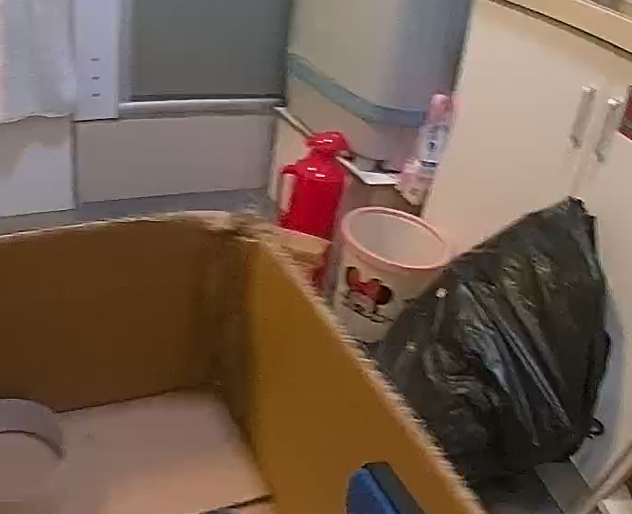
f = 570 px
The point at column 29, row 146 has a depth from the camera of 1288 mm.
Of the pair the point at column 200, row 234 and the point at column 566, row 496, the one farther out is the point at column 566, row 496.
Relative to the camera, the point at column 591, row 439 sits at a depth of 869 mm.
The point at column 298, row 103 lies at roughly 1491 mm from the camera.
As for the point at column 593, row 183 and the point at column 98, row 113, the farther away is the point at column 98, row 113.
